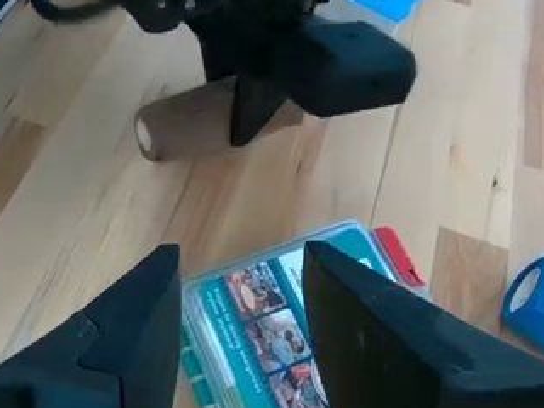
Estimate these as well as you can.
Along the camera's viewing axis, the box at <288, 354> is 272 mm out.
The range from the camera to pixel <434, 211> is 387 mm.
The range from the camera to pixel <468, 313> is 356 mm.
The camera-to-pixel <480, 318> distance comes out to 356 mm.
